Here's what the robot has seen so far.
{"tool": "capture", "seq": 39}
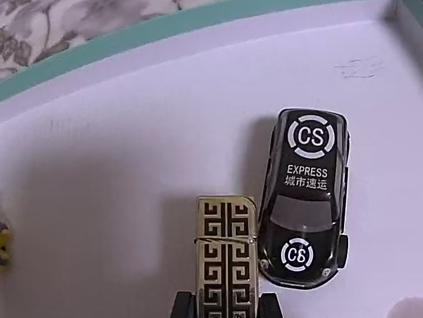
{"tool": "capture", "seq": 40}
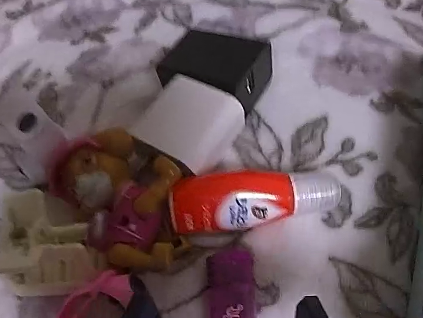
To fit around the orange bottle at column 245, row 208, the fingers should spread 0.02m.
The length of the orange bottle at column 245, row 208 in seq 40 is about 0.08m.
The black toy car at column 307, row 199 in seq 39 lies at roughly 0.12m from the camera.
